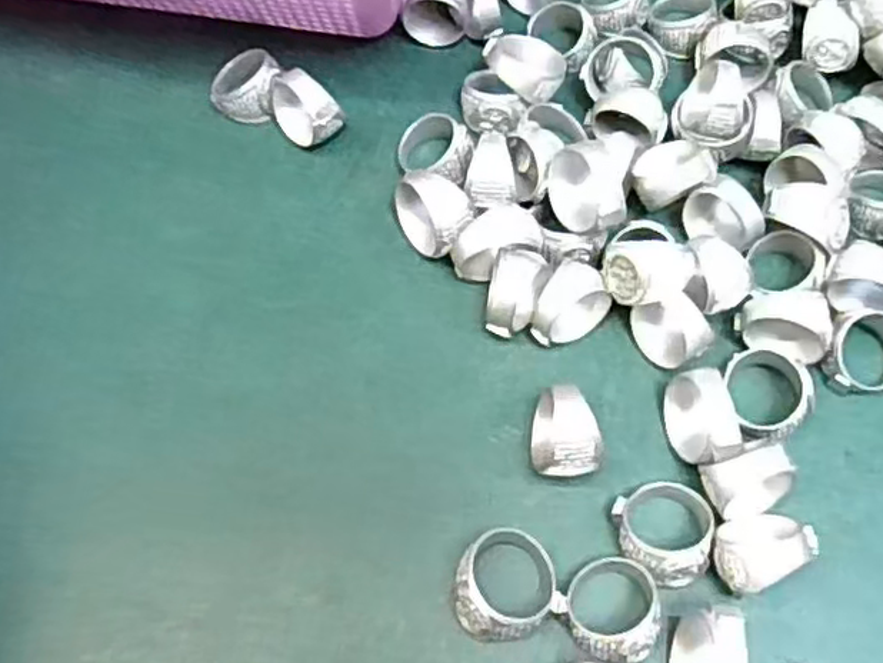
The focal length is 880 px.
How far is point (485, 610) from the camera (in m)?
0.222
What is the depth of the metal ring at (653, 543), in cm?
24.0
